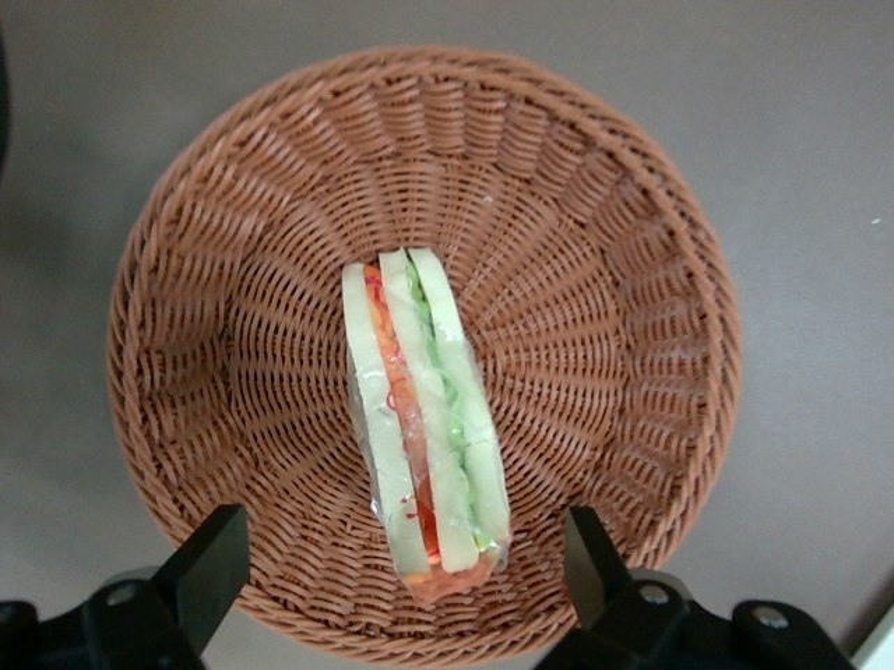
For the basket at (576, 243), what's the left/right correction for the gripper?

right by 0.078 m

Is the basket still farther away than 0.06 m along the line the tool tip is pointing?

yes

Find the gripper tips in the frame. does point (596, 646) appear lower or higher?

lower

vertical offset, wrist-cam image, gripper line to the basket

up by 0.083 m

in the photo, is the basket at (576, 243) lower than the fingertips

no

